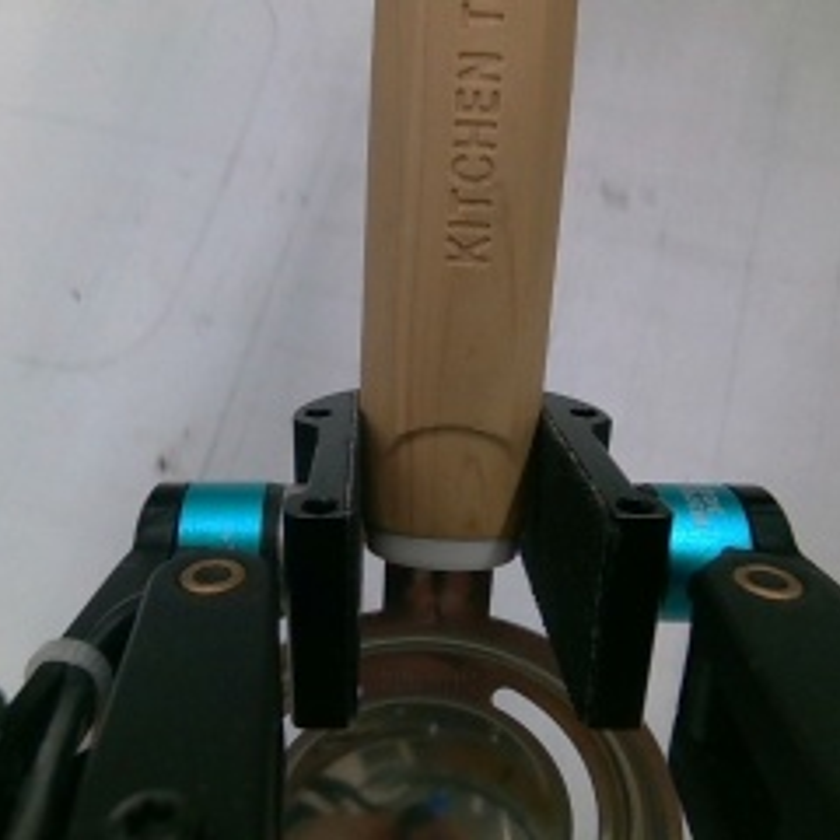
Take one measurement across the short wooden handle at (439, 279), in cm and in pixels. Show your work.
Physical size ≈ 2.1 cm
Opposite edges: (365, 274), (550, 287)
Apparent size = √((550 - 365)² + (287 - 274)²) = 185 px
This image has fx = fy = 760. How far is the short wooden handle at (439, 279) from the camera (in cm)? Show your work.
Depth = focal length × physical size / apparent size = 760 × 2.1 / 185 = 8.6 cm
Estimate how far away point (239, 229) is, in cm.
21.9
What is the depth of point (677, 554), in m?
0.077
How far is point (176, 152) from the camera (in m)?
0.228
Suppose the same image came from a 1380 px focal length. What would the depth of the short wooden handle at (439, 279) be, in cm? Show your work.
Depth = focal length × physical size / apparent size = 1380 × 2.1 / 185 = 15.7 cm
